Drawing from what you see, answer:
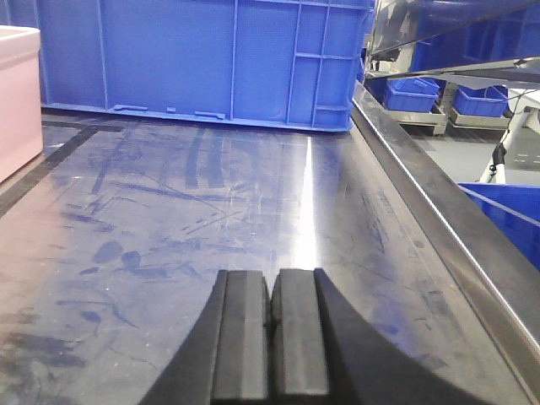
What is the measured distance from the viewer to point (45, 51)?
1.477ft

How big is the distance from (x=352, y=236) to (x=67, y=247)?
0.18 metres

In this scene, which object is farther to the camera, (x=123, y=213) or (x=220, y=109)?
(x=220, y=109)

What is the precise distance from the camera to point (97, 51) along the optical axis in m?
0.45

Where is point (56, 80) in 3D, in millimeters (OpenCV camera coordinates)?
(-235, -120, 465)

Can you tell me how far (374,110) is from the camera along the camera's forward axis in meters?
0.53

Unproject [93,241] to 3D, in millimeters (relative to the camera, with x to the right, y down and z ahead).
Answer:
(-109, 33, 258)

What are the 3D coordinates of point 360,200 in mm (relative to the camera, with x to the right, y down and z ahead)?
(74, 10, 339)

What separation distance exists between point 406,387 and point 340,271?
18.6cm

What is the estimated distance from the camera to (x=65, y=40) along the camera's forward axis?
44.5 centimetres

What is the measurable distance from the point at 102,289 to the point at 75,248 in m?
0.04

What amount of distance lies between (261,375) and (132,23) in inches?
17.41

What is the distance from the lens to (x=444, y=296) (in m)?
0.24

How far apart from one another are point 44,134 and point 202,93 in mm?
166

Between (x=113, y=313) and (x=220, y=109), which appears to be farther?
(x=220, y=109)

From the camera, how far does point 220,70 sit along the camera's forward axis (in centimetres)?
46.1

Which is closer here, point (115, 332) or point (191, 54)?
point (115, 332)

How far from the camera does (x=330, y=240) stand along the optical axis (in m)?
0.28

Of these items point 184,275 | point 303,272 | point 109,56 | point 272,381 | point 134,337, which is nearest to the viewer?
point 272,381

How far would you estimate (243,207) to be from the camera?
12.34 inches

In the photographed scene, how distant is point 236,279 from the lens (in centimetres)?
10.4

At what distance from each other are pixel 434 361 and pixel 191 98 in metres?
0.38

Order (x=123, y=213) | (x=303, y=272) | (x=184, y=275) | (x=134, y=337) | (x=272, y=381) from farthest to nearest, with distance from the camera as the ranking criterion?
(x=123, y=213) → (x=184, y=275) → (x=134, y=337) → (x=303, y=272) → (x=272, y=381)
